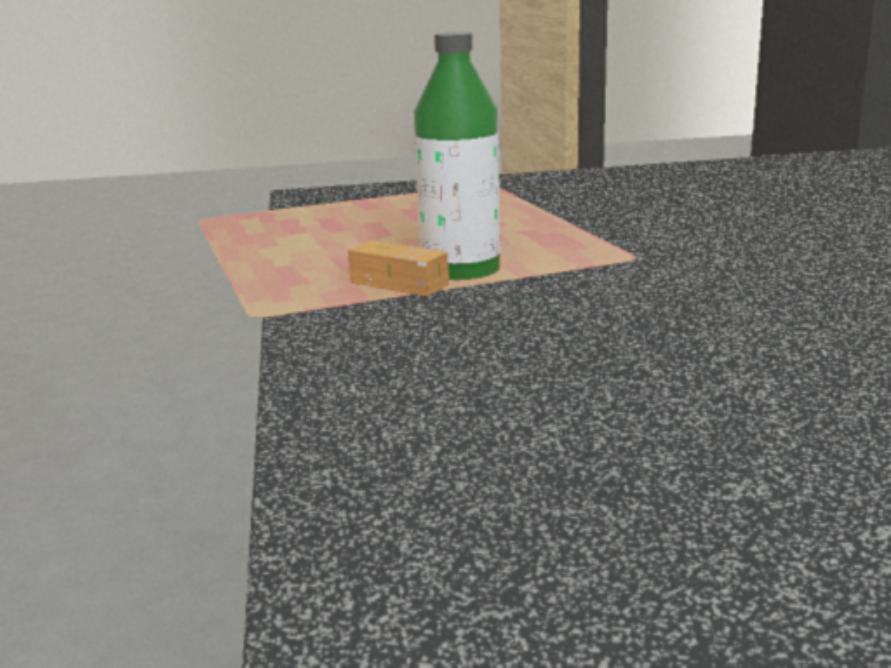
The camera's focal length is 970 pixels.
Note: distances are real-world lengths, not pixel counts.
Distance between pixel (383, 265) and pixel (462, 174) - 0.095 meters
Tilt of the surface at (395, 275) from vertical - 0 degrees
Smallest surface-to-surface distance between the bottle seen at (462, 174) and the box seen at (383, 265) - 0.010 meters
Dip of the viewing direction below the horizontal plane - 21 degrees
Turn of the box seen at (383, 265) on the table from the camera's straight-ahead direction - 57 degrees
